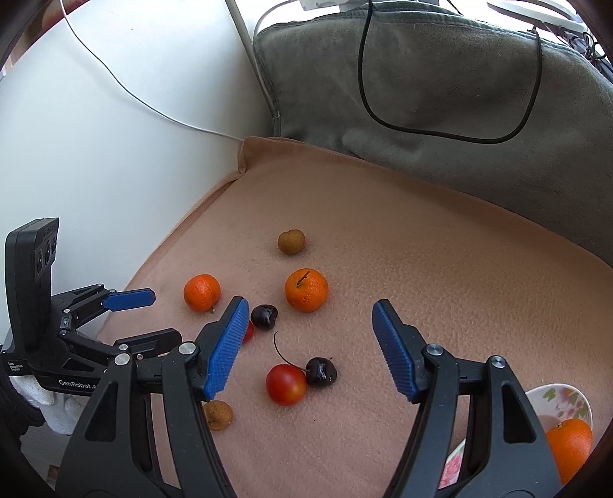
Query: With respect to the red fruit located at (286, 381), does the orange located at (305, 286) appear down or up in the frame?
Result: up
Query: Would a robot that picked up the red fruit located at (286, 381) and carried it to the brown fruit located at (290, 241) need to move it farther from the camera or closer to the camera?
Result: farther
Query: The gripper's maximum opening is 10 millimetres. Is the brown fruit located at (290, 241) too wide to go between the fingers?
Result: yes
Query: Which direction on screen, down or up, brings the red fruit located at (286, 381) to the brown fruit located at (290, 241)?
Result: up
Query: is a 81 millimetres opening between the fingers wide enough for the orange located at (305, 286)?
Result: yes
